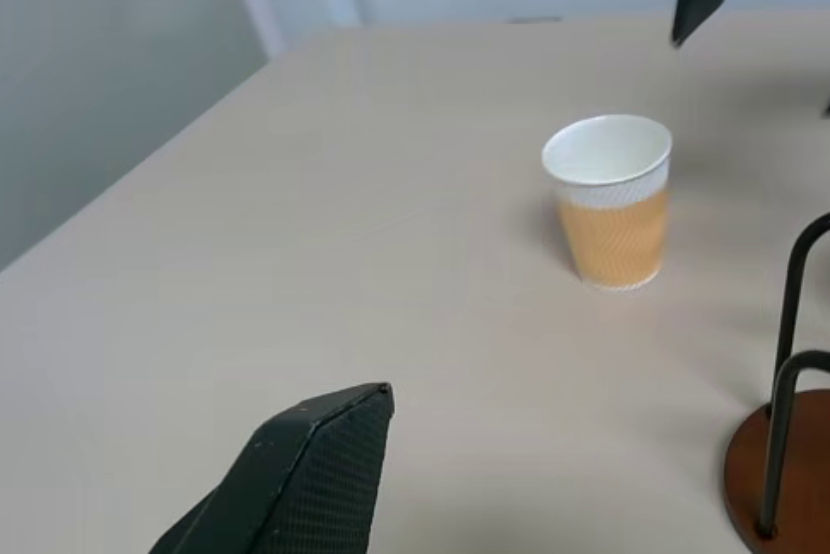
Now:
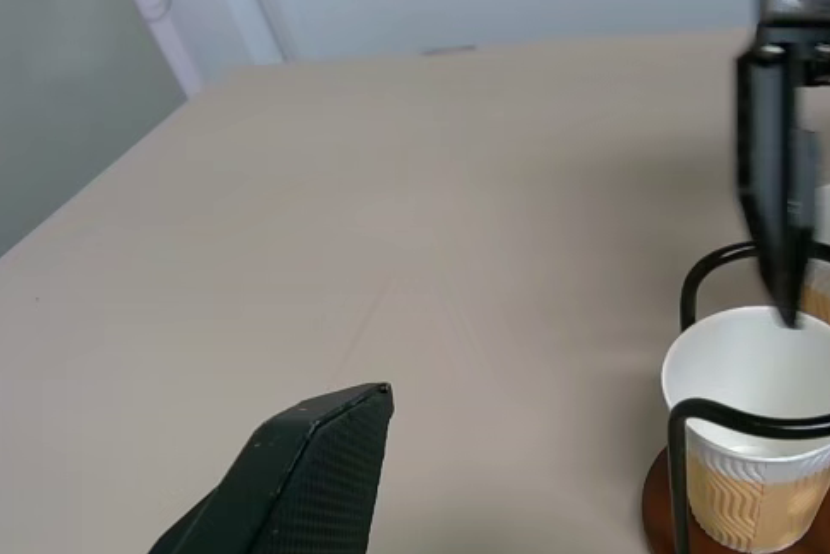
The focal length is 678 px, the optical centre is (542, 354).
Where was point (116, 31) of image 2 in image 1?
out of view
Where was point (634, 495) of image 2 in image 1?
[716, 462]
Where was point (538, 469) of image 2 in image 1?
[618, 430]
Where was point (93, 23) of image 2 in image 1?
out of view
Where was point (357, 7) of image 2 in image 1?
out of view
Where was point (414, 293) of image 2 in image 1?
[494, 252]
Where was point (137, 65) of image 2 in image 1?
[224, 23]
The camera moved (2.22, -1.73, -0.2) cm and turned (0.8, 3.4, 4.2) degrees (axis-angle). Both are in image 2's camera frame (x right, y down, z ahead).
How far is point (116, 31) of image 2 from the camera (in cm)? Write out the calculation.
In image 1: out of view, so can't triangulate
Depth ≈ 82.9 cm
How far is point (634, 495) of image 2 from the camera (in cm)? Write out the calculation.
In image 1: (716, 462)
Lens distortion: small
With the camera's turn undone = (716, 462) rotated by (-0.8, -3.4, -4.2) degrees = (682, 459)
Shift in x = 682 − 634 = 48 px
Pixels from centre = 682 − 542 = 140 px
Depth = (focal length × move right − pixels from centre × move ahead) ÷ shift = (678 × 2.22 − 140 × (-0.2)) ÷ 48 = (1505.16 − (-28)) ÷ 48 = 1533.16 ÷ 48 = 31.9 cm
